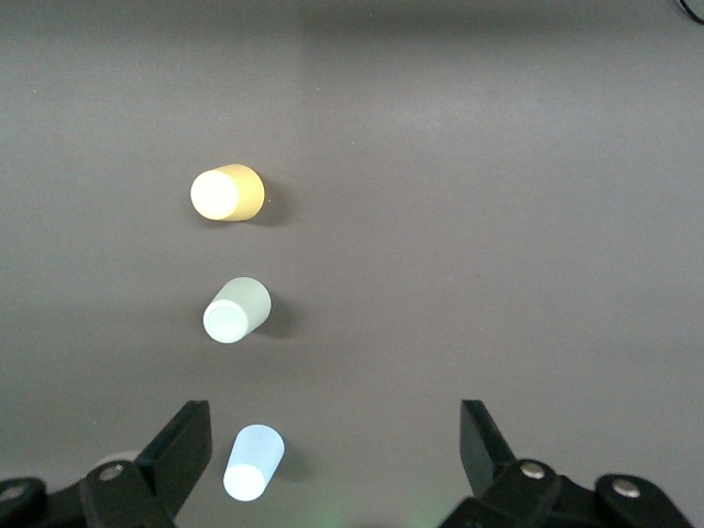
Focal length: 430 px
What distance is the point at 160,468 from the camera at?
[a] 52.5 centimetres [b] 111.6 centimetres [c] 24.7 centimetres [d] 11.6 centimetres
d
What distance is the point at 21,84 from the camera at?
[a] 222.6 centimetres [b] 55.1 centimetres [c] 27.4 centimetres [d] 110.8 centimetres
b
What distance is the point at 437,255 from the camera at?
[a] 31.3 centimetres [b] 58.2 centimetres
b
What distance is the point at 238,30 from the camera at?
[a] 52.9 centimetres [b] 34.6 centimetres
a
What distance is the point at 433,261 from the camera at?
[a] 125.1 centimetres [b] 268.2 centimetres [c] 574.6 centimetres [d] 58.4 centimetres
d
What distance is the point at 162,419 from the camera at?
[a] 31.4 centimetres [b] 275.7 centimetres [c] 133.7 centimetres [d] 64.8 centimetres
d
